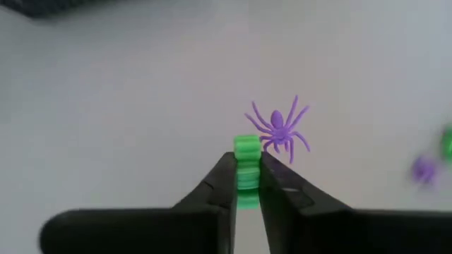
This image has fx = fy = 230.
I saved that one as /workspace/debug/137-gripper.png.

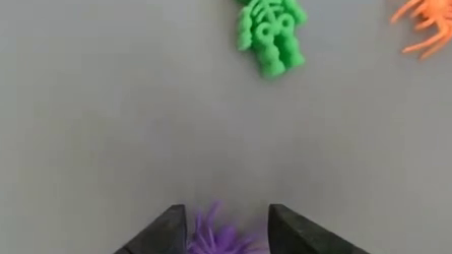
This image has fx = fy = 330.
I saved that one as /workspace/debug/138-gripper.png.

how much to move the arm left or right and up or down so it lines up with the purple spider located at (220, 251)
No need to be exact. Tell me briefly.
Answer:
That's 0 centimeters to the left and 1 centimeter down.
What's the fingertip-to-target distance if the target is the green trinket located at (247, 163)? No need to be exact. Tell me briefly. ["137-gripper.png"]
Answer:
1 centimeter in a straight line.
